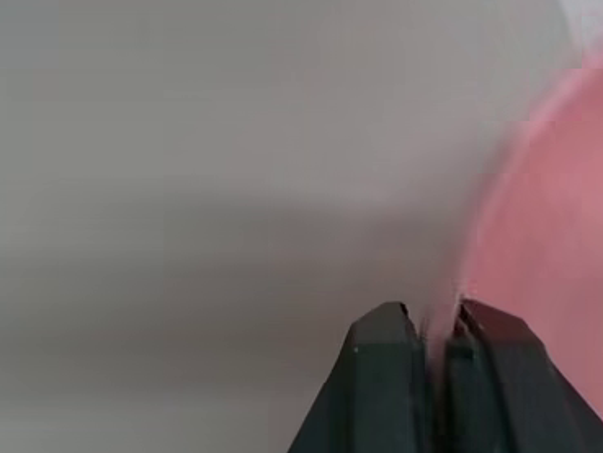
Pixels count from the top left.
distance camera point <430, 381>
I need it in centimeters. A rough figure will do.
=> The camera is 8 cm from point <430, 381>.
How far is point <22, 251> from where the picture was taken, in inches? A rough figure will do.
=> It's roughly 4 in from the lens.
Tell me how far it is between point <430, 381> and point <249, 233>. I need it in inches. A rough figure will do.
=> Just about 2 in.
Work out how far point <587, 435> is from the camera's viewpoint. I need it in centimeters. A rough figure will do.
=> Roughly 6 cm from the viewpoint.
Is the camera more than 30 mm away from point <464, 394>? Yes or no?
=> yes
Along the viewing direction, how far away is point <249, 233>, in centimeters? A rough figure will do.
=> 13 cm from the camera.
